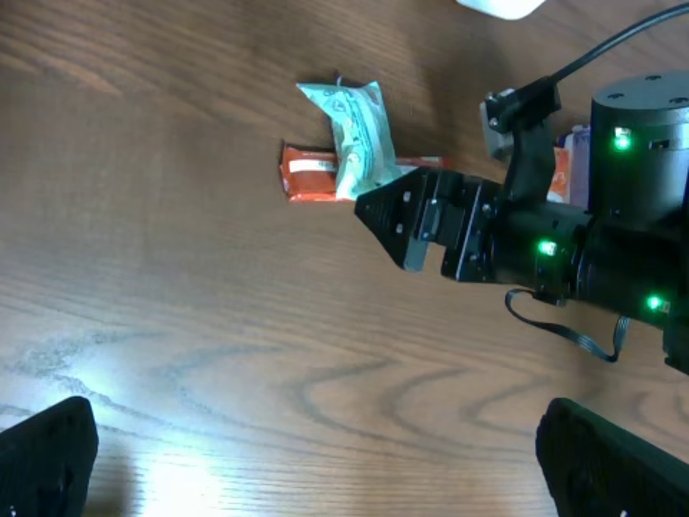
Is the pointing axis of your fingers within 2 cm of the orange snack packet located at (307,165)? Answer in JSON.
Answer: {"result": false}
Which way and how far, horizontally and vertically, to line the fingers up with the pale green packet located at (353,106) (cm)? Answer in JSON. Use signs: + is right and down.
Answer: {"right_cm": 3.3, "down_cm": -1.6}
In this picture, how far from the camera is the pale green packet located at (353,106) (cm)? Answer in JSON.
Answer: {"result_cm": 38.5}
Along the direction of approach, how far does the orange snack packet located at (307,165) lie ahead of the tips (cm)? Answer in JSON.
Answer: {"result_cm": 32.7}
